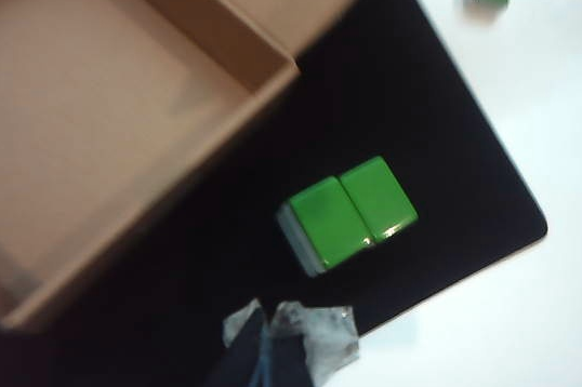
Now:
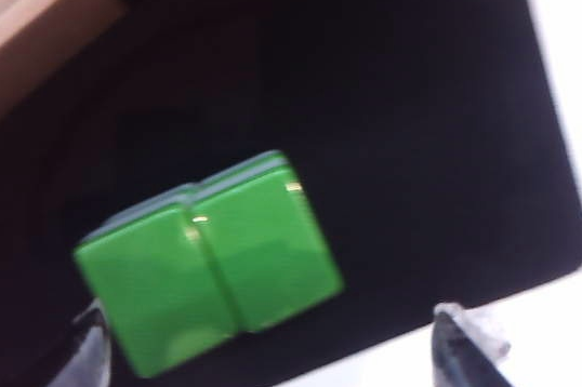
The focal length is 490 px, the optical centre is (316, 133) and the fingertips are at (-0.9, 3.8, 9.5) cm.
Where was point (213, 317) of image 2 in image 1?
[359, 230]
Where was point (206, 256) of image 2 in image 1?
[350, 202]
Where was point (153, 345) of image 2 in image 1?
[330, 244]
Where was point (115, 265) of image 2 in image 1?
[309, 205]
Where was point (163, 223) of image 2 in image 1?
[329, 187]
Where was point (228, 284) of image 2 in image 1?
[364, 214]
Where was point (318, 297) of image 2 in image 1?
[408, 220]
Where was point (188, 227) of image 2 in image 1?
[341, 188]
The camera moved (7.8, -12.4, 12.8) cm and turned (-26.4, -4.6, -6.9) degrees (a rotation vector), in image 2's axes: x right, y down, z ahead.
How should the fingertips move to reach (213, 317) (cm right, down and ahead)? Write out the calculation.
Same point in image 1: (359, 230)
Lens distortion: small
Corrected for the turn = (359, 230) rotated by (26.4, 4.6, 6.9) degrees = (402, 7)
Parallax in y = 7 - 317 = -310 px
Pixels from centre = 7 - 133 = -126 px
Depth = (focal length * move down - pixels from centre * move ahead) / parallax = (490 * (-12.4) - (-126) * 12.8) / (-310) = (-6076 - (-1612.8)) / (-310) = -4463.2 / (-310) = 14.4 cm
Right of the camera = (x - centre x) * depth / focal length = (213 - 316) * 14.4 / 490 = -3.0 cm
Down from the camera = (y - centre y) * depth / focal length = (317 - 133) * 14.4 / 490 = 5.4 cm
From the fingertips = (right, down, depth) - fingertips = (-3.0, 5.4, 14.4) - (-0.9, 3.8, 9.5) = (-2.1, 1.6, 4.9) cm
Between the fingers? no
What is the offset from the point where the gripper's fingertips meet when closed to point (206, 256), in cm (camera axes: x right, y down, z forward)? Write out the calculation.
Same point in image 1: (350, 202)
Lens distortion: small
Corrected for the turn = (350, 202) rotated by (26.4, 4.6, 6.9) degrees = (398, -23)
Parallax in y = -23 - 256 = -279 px
Pixels from centre = -23 - 133 = -156 px
Depth = (focal length * move down - pixels from centre * move ahead) / parallax = (490 * (-12.4) - (-156) * 12.8) / (-279) = (-6076 - (-1996.8)) / (-279) = -4079.2 / (-279) = 14.6 cm
Right of the camera = (x - centre x) * depth / focal length = (206 - 316) * 14.6 / 490 = -3.3 cm
Down from the camera = (y - centre y) * depth / focal length = (256 - 133) * 14.6 / 490 = 3.7 cm
From the fingertips = (right, down, depth) - fingertips = (-3.3, 3.7, 14.6) - (-0.9, 3.8, 9.5) = (-2.4, -0.1, 5.1) cm
Between the fingers? no
